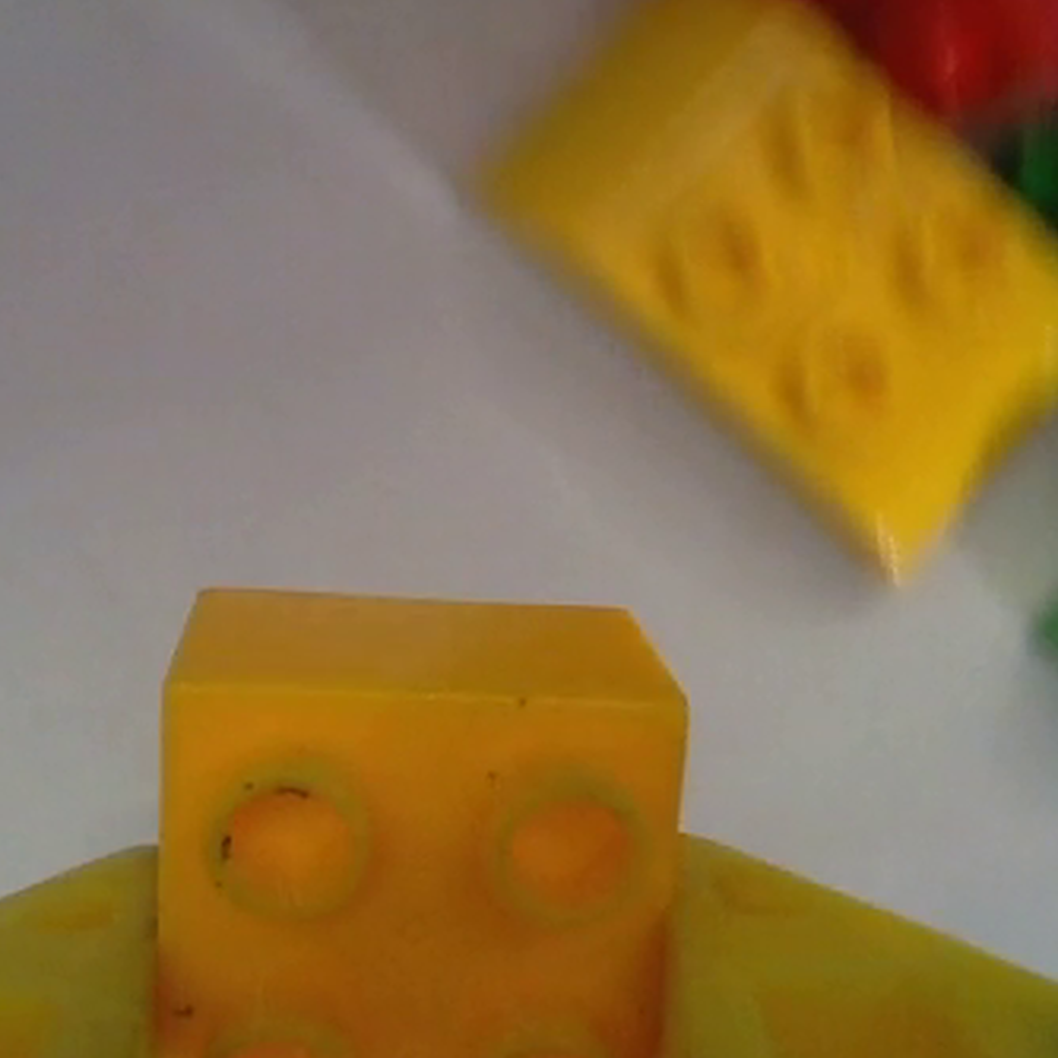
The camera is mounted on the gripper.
The orange-yellow brick at (426, 793) remains still. In the picture, must the yellow lego at (806, 245) travel down or up to get to it? Answer: down
The orange-yellow brick at (426, 793) stays put while the yellow lego at (806, 245) is moved to it. Is that move closer to the camera or farther from the camera? Answer: closer
Suppose the fingers open to 2 inches. Is the yellow lego at (806, 245) too wide to slip between them? Yes or no? Answer: no
I need the orange-yellow brick at (426, 793) at the yellow lego at (806, 245). Do I move it left or right in the picture? Answer: right
